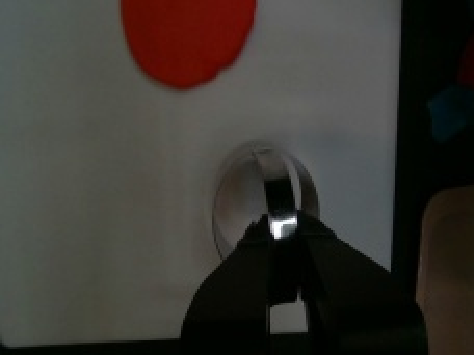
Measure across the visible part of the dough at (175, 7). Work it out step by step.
Actual size ≈ 8.3 cm
Endpoints: (121, 7), (254, 7)
Size in pixels = 254 - 121 = 133 px
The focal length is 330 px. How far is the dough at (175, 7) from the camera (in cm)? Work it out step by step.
Distance = focal length * actual size / size in pixels = 330 * 8.3 / 133 = 20.6 cm
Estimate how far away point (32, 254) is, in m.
0.220
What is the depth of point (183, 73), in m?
0.208
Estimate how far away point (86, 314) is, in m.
0.228
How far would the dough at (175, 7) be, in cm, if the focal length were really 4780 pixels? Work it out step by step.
Distance = focal length * actual size / size in pixels = 4780 * 8.3 / 133 = 298.3 cm
